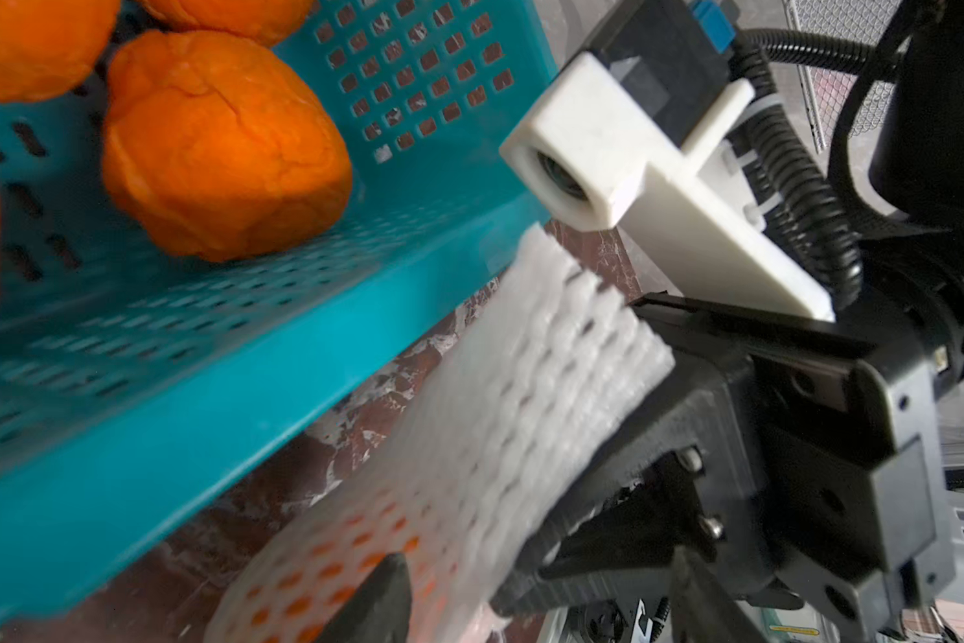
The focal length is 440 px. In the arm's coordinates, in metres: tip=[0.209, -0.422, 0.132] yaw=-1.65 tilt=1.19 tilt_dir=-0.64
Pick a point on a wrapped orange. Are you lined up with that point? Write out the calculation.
Wrapped orange: pixel (322, 586)
Where the gripper would land if lowered straight down: (487, 571)
Gap right in the image ≈ -0.021 m
Gap up in the image ≈ -0.003 m
Image right, in the arm's axes = (cos(yaw), sin(yaw)) = (cos(-1.65), sin(-1.65)) = (-0.079, -0.997)
Image up, in the arm's axes = (-sin(yaw), cos(yaw)) = (0.997, -0.079)
Move = gap right × image right + gap up × image up = -0.021 × (-0.079, -0.997) + (-0.003) × (0.997, -0.079) = (-0.001, 0.021) m
Target = tip + move = (0.209, -0.422) + (-0.001, 0.021) = (0.208, -0.401) m
Length of the move = √((-0.001)² + 0.021²) = 0.021 m
Lined up (within 0.02 m)? 0.021 ≥ 0.02, so no
